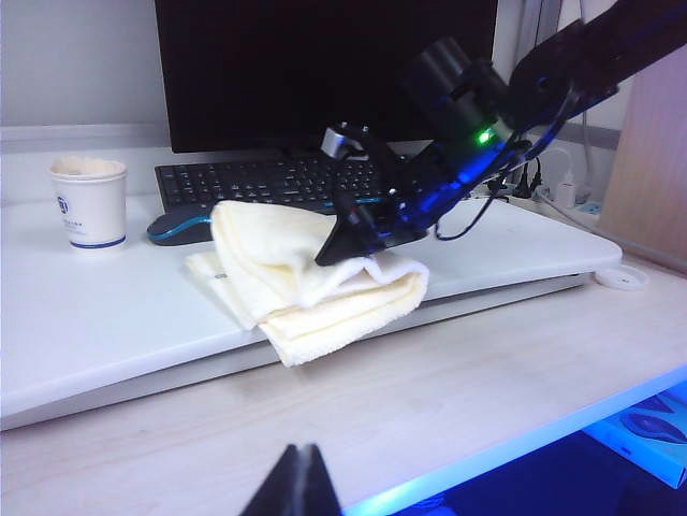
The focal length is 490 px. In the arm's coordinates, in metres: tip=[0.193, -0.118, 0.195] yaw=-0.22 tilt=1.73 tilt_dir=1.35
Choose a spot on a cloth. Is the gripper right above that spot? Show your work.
Cloth: pixel (311, 309)
Spot straight below the gripper: below the picture
Gap right in the picture ≈ -0.025 m
Gap up in the picture ≈ 0.298 m
Picture right, in the arm's axes = (cos(yaw), sin(yaw)) = (cos(-0.22), sin(-0.22)) = (0.976, -0.218)
Picture up, in the arm's axes = (-sin(yaw), cos(yaw)) = (0.218, 0.976)
Move = gap right · picture right + gap up · picture up = -0.025 · (0.976, -0.218) + 0.298 · (0.218, 0.976) = (0.041, 0.296) m
Target = tip + move = (0.193, -0.118) + (0.041, 0.296) = (0.234, 0.178) m
Distance to move = √(0.041² + 0.296²) = 0.299 m
Lined up (within 0.02 m)? 0.299 ≥ 0.02, so no
